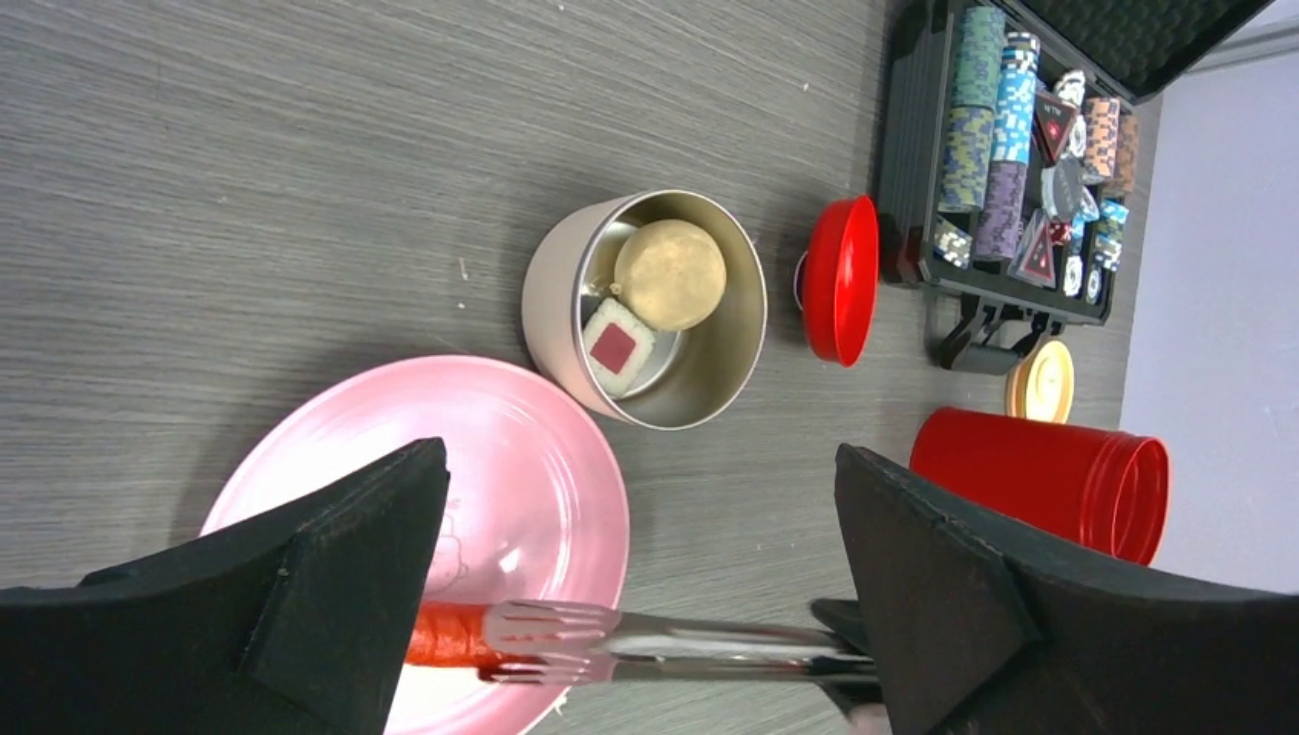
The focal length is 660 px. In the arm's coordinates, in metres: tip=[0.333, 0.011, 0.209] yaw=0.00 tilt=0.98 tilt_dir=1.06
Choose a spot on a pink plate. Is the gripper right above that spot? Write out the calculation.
Pink plate: at (533, 521)
Going straight down, the gripper lands at: (410, 393)
Offset right in the picture ≈ 0.067 m
Offset up in the picture ≈ -0.072 m
Picture right, in the arm's axes = (cos(yaw), sin(yaw)) = (cos(0.00), sin(0.00)) = (1.000, 0.000)
Picture up, in the arm's axes = (-sin(yaw), cos(yaw)) = (0.000, 1.000)
Move = offset right * picture right + offset up * picture up = 0.067 * (1.000, 0.000) + (-0.072) * (0.000, 1.000) = (0.067, -0.072) m
Goal = tip + move = (0.333, 0.011) + (0.067, -0.072) = (0.400, -0.061) m
Distance to move = sqrt(0.067^2 + (-0.072)^2) = 0.098 m
Lined up (within 0.02 m)? 0.098 >= 0.02, so no
